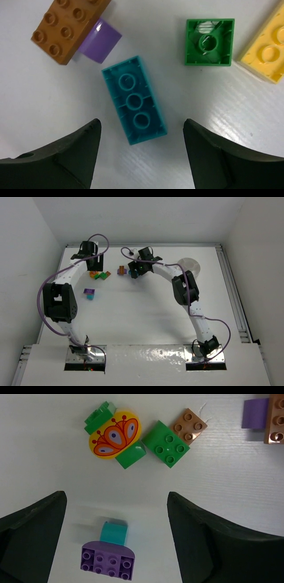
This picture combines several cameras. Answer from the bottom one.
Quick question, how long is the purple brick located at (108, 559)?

2.4 inches.

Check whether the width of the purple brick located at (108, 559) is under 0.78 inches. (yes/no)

No.

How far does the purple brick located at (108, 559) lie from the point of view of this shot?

9.3 inches.

